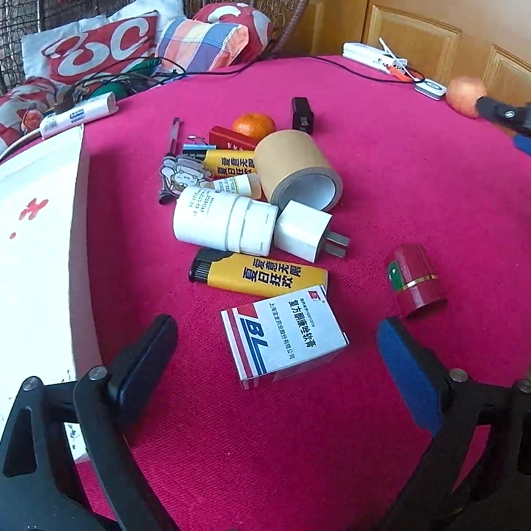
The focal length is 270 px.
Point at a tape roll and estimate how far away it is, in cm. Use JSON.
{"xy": [291, 165], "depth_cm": 15.6}
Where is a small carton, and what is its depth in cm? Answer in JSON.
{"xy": [281, 336], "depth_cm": 11.5}
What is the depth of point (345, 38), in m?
0.533
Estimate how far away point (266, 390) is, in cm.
12.2
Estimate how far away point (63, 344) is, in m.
0.119
